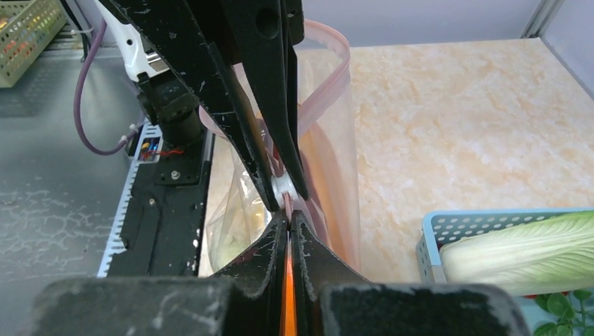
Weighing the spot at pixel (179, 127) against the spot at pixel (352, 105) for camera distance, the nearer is the spot at pixel (179, 127).
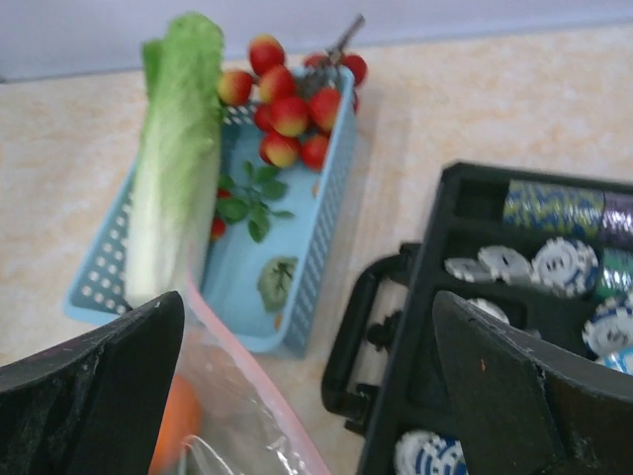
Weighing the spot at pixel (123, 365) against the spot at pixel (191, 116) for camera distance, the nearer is the spot at pixel (123, 365).
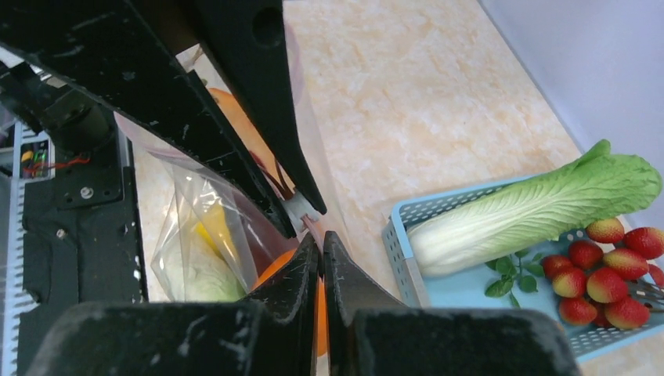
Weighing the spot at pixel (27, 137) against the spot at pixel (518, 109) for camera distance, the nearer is the spot at pixel (27, 137).
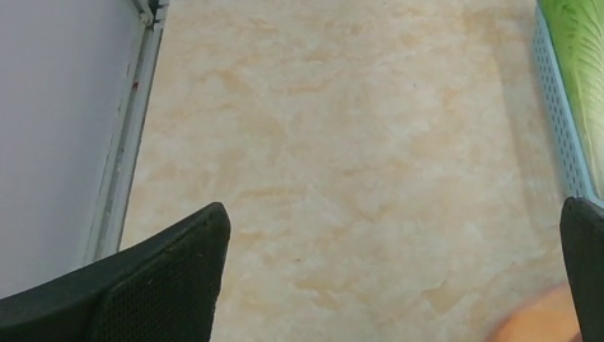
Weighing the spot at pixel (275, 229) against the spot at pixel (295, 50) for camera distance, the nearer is the spot at pixel (275, 229).
